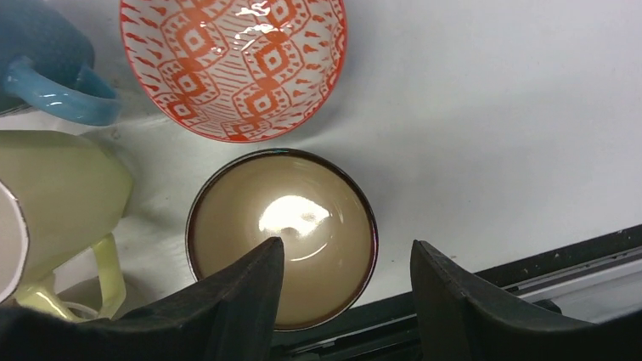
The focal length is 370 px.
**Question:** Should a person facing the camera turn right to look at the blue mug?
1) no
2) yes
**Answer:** 2) yes

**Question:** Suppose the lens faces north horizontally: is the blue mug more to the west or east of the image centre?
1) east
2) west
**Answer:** 2) west

